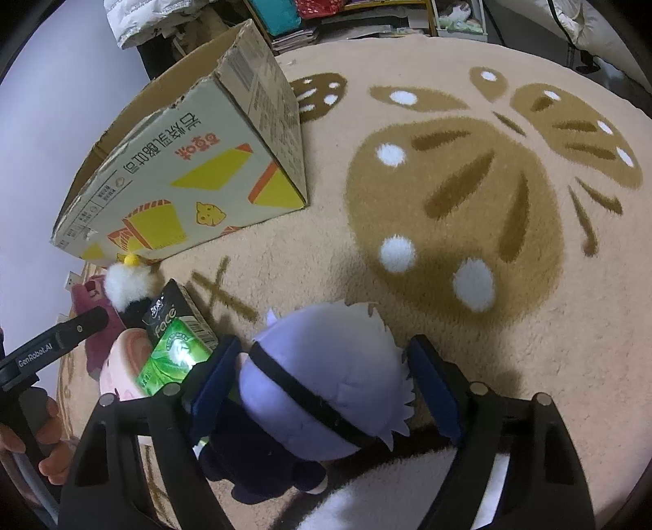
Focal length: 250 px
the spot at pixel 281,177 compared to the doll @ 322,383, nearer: The doll @ 322,383
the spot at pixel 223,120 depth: 9.3 centimetres
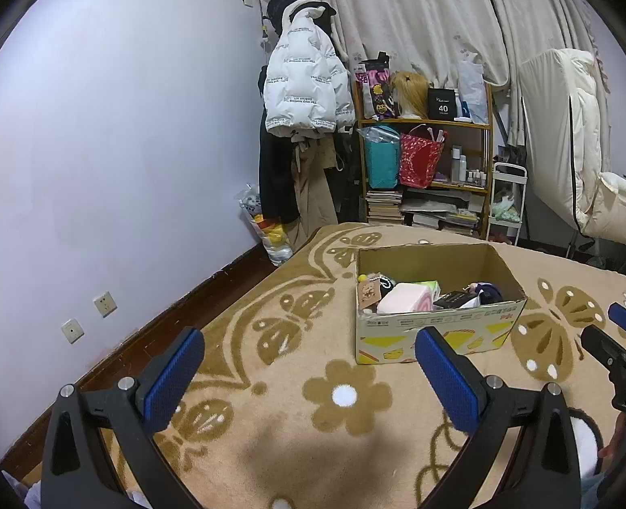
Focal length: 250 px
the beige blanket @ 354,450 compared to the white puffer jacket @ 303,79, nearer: The beige blanket
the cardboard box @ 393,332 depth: 28.1 centimetres
